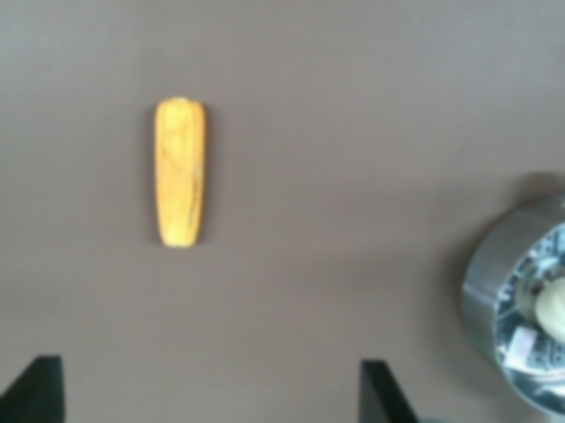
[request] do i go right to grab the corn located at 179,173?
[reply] nope
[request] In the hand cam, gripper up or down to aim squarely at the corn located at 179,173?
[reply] up
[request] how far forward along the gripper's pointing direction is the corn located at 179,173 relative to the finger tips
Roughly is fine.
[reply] about 14 inches
